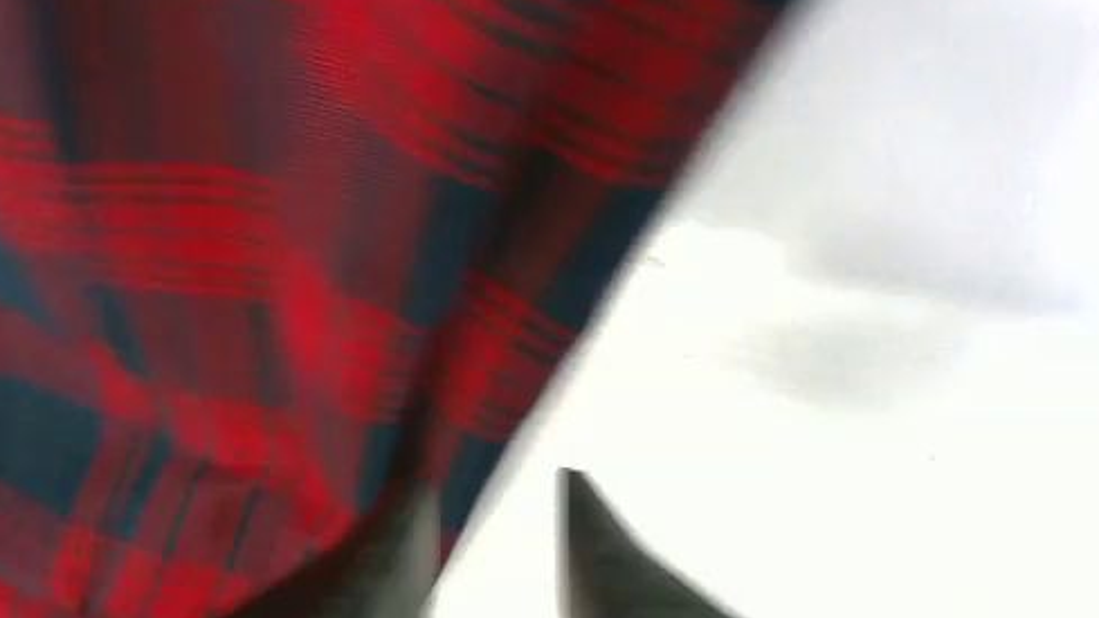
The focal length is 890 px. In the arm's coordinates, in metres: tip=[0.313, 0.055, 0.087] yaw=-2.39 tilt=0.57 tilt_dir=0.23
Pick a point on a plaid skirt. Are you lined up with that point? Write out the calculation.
Plaid skirt: at (185, 192)
Spot straight below the gripper: (643, 318)
Offset right in the picture: about -0.098 m
Offset up in the picture: about 0.022 m
Picture right, in the arm's axes = (cos(yaw), sin(yaw)) = (cos(-2.39), sin(-2.39)) = (-0.731, -0.683)
Picture up, in the arm's axes = (-sin(yaw), cos(yaw)) = (0.683, -0.731)
Move = offset right * picture right + offset up * picture up = -0.098 * (-0.731, -0.683) + 0.022 * (0.683, -0.731) = (0.087, 0.051) m
Target = tip + move = (0.313, 0.055) + (0.087, 0.051) = (0.400, 0.106) m
Distance to move = sqrt(0.087^2 + 0.051^2) = 0.101 m
Lined up (within 0.02 m)? 0.101 >= 0.02, so no
